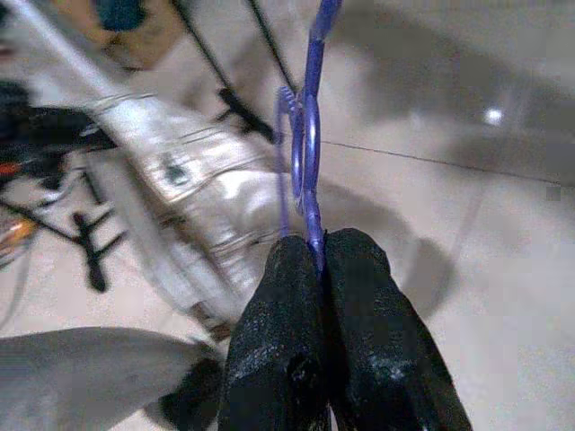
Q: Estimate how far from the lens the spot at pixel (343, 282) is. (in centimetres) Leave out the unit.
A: 7.3
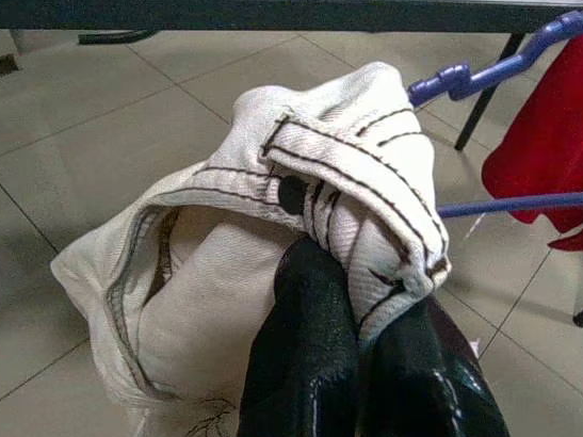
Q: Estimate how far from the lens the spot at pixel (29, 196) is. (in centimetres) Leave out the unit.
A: 106.5
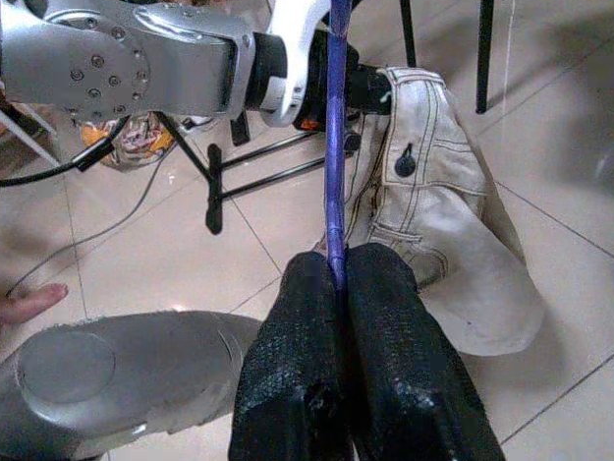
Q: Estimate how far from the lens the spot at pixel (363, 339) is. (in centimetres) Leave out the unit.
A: 6.5
